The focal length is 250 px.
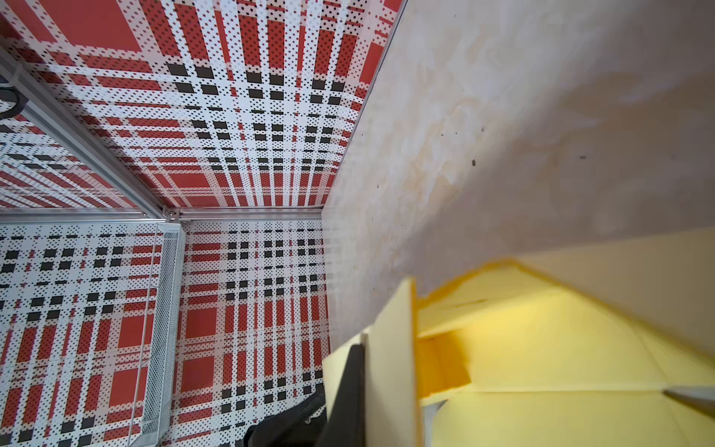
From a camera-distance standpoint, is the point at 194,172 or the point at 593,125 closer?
the point at 593,125

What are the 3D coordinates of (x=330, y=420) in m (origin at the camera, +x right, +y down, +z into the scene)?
(-0.008, 0.047, 0.062)

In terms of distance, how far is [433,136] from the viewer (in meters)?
0.221

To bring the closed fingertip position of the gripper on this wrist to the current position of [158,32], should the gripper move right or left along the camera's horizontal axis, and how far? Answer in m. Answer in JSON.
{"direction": "left", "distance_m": 0.255}

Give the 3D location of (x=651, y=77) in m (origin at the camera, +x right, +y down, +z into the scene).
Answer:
(0.106, -0.048, 0.091)

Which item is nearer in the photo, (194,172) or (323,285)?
(194,172)

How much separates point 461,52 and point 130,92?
1.536 feet

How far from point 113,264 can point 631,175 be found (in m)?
0.956

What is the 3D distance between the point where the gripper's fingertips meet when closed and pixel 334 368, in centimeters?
7.7

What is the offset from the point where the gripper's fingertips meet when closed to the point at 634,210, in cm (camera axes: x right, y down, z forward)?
(10.6, -5.3, 0.2)

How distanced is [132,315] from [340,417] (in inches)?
33.04

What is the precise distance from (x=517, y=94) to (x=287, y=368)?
78.5cm

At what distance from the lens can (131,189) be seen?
539mm

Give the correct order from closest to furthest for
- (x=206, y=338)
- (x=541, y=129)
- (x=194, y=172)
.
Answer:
1. (x=541, y=129)
2. (x=194, y=172)
3. (x=206, y=338)

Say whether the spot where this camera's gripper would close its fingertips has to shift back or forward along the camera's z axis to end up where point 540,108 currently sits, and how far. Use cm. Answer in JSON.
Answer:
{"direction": "forward", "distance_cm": 3.6}

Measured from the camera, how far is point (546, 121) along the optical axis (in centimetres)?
12.8

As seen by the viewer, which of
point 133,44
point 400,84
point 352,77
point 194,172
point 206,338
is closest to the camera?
point 400,84

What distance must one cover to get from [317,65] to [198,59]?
165mm

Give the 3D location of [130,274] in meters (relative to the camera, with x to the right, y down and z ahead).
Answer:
(-0.615, 0.140, 0.664)

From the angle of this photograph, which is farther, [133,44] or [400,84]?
[133,44]

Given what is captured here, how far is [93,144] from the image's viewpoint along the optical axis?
16.84 inches

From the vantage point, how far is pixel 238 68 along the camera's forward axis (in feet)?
1.229

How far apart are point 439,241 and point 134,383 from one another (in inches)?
31.68

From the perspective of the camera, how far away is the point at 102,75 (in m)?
0.346

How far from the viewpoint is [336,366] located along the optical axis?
0.158 meters

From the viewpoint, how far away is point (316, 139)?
55.5 cm

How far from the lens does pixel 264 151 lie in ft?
1.842
